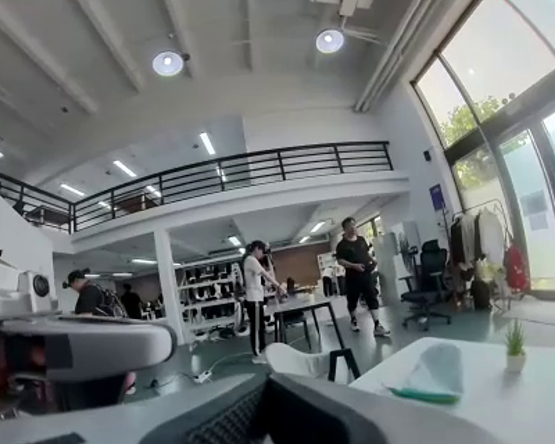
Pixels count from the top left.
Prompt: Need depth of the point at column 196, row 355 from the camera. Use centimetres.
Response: Approximately 272.9 centimetres.

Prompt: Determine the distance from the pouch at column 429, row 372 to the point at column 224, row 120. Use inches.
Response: Approximately 207.6 inches.

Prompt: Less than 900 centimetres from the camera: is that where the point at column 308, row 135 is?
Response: Yep.

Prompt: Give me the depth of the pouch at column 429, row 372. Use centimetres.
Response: Approximately 37.2 centimetres.

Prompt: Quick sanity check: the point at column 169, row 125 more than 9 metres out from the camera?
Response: Nope.

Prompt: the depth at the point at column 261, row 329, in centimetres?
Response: Approximately 246.8 centimetres.

